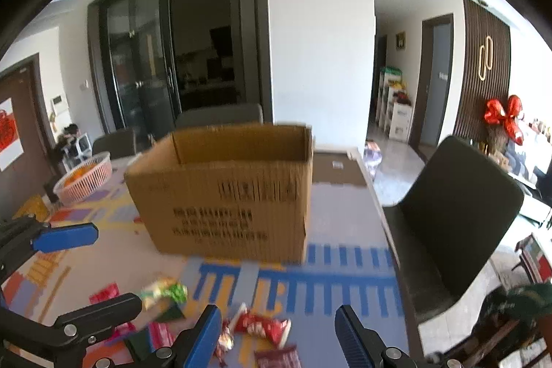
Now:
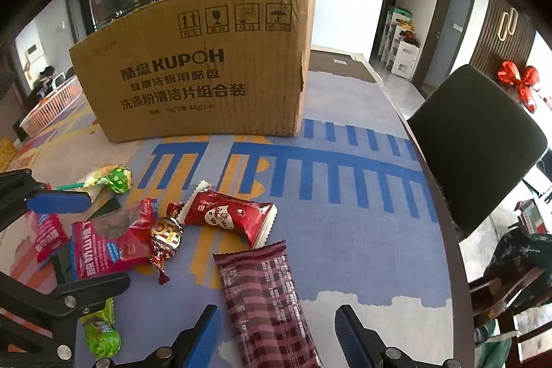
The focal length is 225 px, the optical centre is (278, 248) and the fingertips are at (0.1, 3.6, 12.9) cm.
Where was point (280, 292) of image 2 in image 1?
out of view
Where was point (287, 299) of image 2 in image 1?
out of view
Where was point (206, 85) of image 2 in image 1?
[239, 231]
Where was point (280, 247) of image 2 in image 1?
[293, 346]
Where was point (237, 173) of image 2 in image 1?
[264, 295]
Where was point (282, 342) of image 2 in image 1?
out of view
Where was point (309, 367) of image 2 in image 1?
out of view
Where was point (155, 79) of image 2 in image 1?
[201, 220]
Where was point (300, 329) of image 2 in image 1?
out of view
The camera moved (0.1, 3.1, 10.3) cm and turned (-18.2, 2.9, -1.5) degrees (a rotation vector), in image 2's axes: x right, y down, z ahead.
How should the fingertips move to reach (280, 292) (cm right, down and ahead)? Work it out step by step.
In image 1: out of view, so can't triangulate
Estimated depth ≈ 12.7 cm
Right of the camera = (x - centre x) * depth / focal length = (280 - 278) * 12.7 / 225 = 0.1 cm
Down from the camera = (y - centre y) * depth / focal length = (292 - 248) * 12.7 / 225 = 2.5 cm
Offset = (right, down, depth) - fingertips = (0.1, 2.5, 12.7) - (0.1, 3.6, 12.9) = (0.0, -1.1, -0.2) cm
Between the fingers? maybe
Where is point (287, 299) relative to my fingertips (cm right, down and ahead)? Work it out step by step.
In image 1: out of view, so can't triangulate
Estimated depth ≈ 12.5 cm
Right of the camera = (x - centre x) * depth / focal length = (287 - 278) * 12.5 / 225 = 0.5 cm
Down from the camera = (y - centre y) * depth / focal length = (299 - 248) * 12.5 / 225 = 2.8 cm
Offset = (right, down, depth) - fingertips = (0.5, 2.8, 12.5) - (0.1, 3.6, 12.9) = (0.4, -0.8, -0.4) cm
Between the fingers? yes
